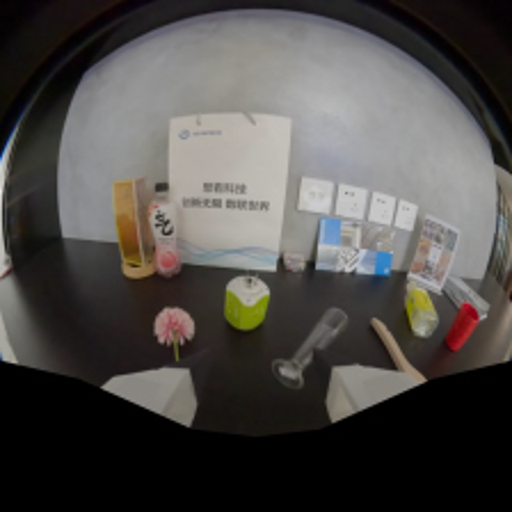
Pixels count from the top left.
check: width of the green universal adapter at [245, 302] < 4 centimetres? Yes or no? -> no
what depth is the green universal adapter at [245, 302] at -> roughly 27 centimetres
